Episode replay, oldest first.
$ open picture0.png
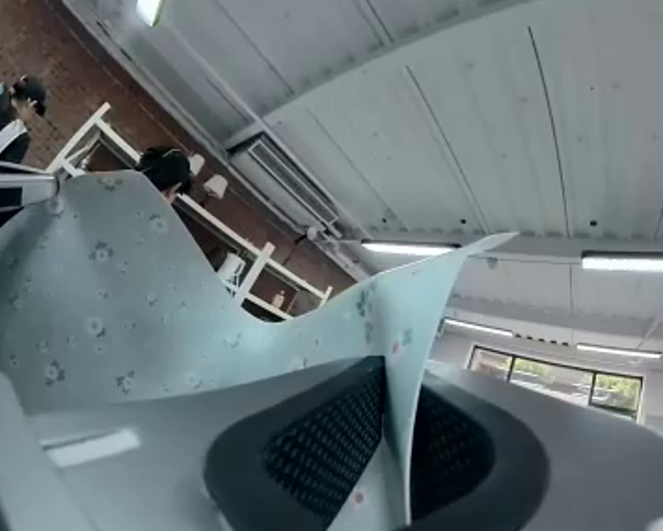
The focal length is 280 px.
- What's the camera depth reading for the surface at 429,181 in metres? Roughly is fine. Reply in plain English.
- 2.2 meters from the camera.
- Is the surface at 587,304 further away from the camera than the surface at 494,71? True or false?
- True
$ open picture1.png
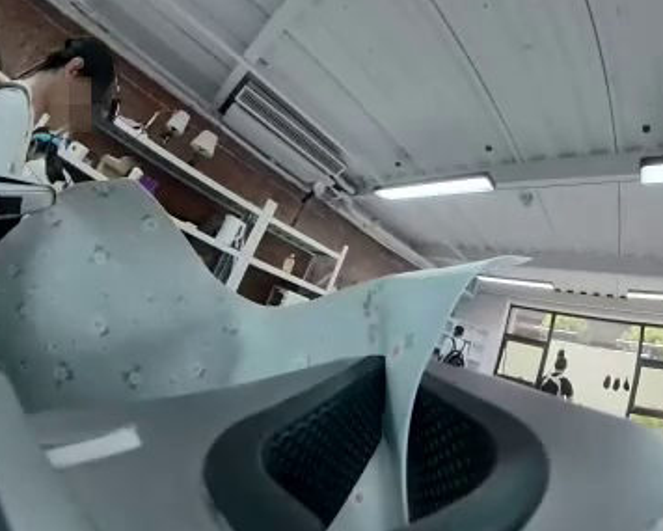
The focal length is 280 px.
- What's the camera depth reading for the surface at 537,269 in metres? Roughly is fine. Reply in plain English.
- It's roughly 3.2 meters from the lens.
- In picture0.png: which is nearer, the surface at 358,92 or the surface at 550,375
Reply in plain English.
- The surface at 358,92 is closest.
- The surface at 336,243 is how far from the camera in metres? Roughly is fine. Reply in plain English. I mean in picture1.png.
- It's 4.0 meters away.
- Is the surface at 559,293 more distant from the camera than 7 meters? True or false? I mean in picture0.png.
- False
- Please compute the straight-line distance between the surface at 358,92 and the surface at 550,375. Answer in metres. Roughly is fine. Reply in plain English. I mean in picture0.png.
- 6.2 meters
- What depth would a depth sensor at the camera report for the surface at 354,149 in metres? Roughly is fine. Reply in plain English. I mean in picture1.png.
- I'd say 2.8 meters.
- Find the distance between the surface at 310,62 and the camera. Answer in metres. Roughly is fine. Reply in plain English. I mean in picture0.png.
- 1.7 meters, roughly.
